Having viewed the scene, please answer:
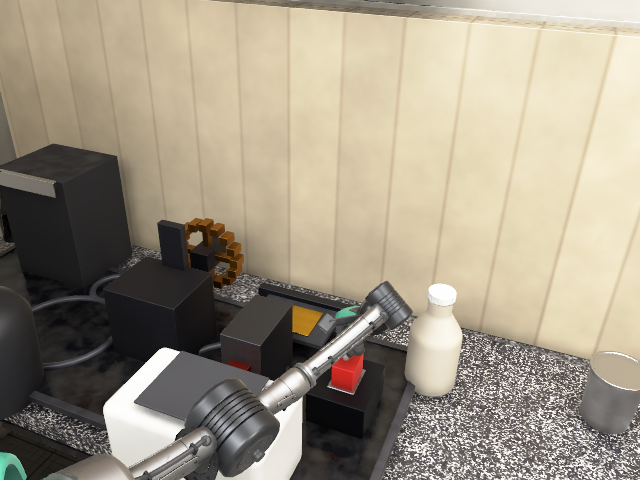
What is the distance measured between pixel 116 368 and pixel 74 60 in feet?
2.720

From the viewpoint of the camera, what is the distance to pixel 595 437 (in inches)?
45.80

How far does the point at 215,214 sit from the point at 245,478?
0.845m

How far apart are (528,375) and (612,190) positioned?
17.55 inches

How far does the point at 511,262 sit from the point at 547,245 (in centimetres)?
8.9

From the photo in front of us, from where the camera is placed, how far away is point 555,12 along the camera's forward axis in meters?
1.249

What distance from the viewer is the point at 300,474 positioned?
1051mm

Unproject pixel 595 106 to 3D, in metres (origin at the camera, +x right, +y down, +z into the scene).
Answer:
(0.529, -0.256, 1.118)

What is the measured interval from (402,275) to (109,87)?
2.993 feet

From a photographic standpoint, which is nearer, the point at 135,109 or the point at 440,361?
the point at 440,361

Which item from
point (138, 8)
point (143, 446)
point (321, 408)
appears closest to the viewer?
point (143, 446)

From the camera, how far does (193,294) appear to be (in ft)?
4.095

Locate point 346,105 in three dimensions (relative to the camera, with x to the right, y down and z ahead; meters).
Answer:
(0.060, -0.303, 1.311)

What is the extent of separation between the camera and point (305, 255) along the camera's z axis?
1.546 metres

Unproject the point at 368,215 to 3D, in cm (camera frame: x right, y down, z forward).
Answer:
(11.8, -6.0, 141.8)

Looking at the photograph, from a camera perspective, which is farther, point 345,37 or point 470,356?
point 470,356

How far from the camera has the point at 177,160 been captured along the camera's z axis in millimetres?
1566

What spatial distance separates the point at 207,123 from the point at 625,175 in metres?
0.961

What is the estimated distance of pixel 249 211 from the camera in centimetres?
155.1

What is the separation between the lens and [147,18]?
55.29 inches

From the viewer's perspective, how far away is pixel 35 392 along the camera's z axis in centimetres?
120.4

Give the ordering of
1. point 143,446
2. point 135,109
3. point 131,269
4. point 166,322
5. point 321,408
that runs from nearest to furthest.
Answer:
point 143,446 → point 321,408 → point 166,322 → point 131,269 → point 135,109

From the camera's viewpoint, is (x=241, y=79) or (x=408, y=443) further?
(x=241, y=79)
